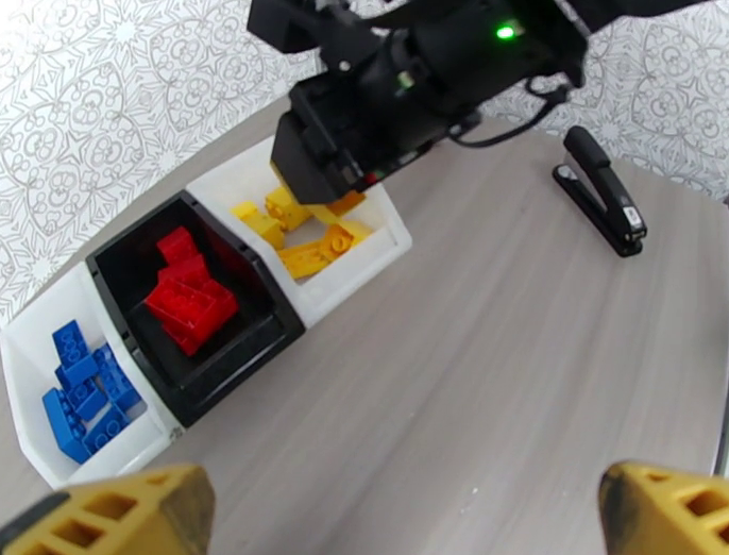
Prompt: Is the separation between the black stapler located at (603, 191) and the camera under 20 cm?
Response: no

Prompt: How far apart, point to point, are the surface at (627, 87) and the surface at (217, 289)?
Response: ~56.8 cm

Prompt: How far does the surface at (217, 289) lie from the point of view of this shot?
Response: ~37.3 cm

Prompt: Relative to the camera, is the surface at (276, 450) nearer than the surface at (163, 256)?
Response: yes

Prompt: depth check: the surface at (80, 300) beyond the surface at (397, 135)?
Response: yes

Prompt: which one closer to camera, the surface at (713, 265) or the surface at (627, 87)?
Response: the surface at (713, 265)

